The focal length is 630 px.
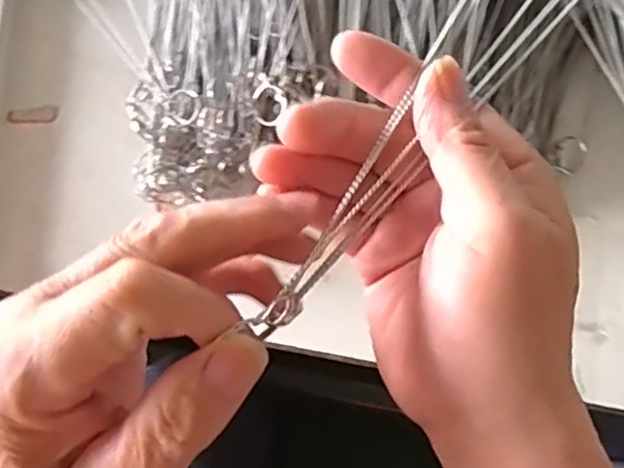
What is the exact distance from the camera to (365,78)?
232mm

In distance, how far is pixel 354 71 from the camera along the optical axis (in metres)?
0.231

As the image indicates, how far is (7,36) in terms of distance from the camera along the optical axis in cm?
50.0

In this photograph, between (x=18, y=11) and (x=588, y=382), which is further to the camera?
(x=18, y=11)

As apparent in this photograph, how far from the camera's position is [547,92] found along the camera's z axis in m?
0.450

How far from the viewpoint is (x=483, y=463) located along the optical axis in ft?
0.675

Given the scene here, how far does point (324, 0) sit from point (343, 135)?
0.767 feet

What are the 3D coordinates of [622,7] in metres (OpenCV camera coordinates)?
(0.210, -0.152, 0.414)

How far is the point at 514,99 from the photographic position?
0.430m

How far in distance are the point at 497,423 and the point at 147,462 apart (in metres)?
0.105

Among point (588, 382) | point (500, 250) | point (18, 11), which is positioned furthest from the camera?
point (18, 11)

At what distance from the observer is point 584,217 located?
43.3 cm

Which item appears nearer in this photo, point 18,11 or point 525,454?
point 525,454

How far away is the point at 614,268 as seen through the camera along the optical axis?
0.418 metres

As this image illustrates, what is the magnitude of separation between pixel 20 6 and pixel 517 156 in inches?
17.53

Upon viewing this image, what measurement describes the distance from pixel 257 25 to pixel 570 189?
24.3 cm

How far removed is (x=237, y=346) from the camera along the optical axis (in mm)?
181

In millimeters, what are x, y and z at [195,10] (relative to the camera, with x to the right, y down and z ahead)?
(-79, -155, 445)

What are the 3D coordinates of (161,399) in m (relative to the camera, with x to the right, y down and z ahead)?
(-0.042, 0.047, 0.180)

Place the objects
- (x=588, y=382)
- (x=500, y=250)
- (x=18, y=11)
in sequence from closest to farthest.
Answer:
(x=500, y=250)
(x=588, y=382)
(x=18, y=11)

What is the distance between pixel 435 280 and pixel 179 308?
77 millimetres

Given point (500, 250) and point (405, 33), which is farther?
point (405, 33)
